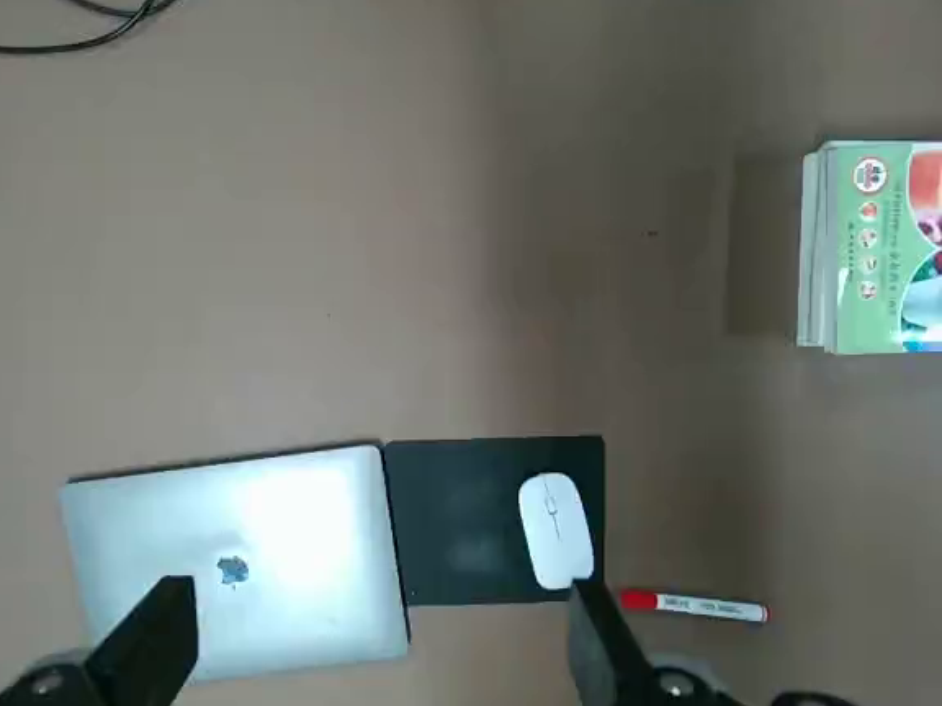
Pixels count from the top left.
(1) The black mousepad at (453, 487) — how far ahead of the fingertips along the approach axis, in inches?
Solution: Around 17.1in
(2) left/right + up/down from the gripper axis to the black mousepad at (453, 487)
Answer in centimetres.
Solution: 3.1cm right and 10.5cm down
